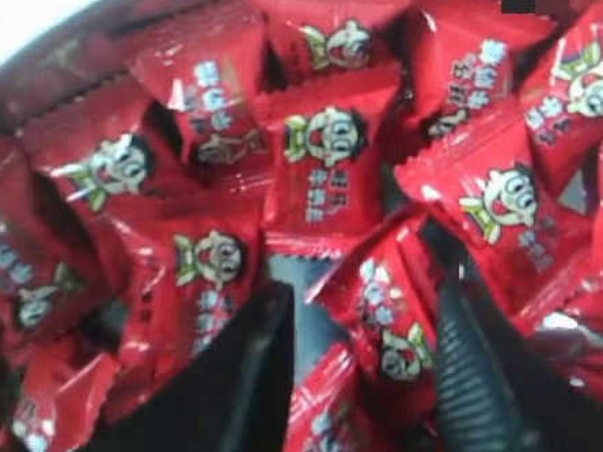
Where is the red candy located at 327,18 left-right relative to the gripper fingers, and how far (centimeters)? 0.7 cm to the left
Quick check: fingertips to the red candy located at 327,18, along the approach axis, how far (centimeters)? around 2.3 cm
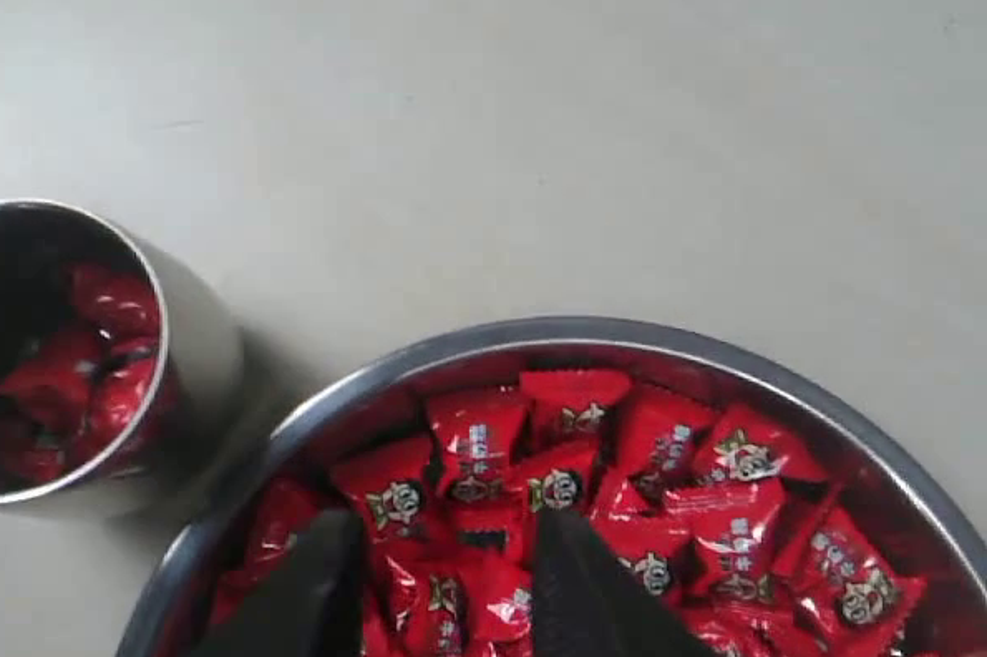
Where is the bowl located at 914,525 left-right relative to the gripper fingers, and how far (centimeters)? 11.8 cm to the right
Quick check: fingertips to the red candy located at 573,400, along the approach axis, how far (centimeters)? around 9.6 cm
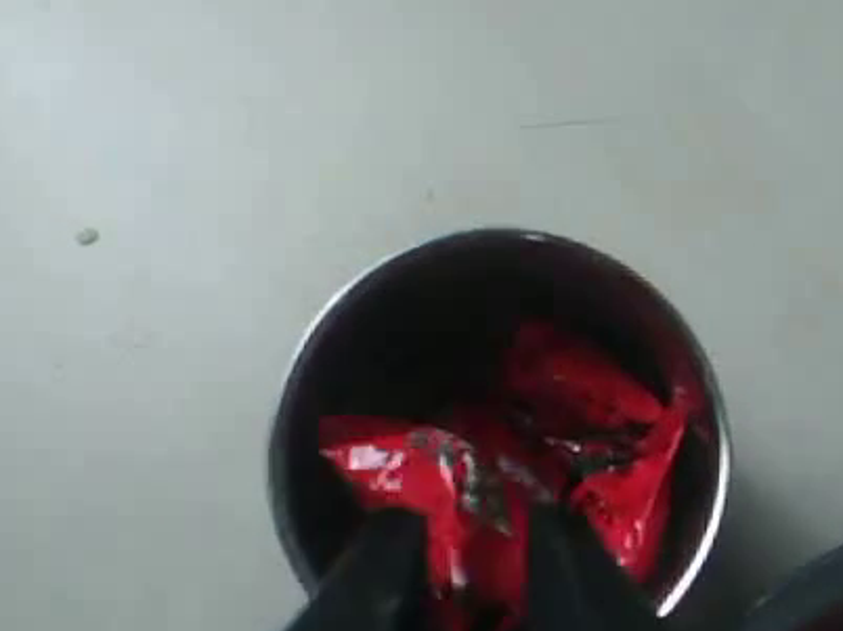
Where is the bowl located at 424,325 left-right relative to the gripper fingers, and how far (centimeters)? 0.9 cm to the left
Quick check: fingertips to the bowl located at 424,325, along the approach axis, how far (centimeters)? around 6.1 cm
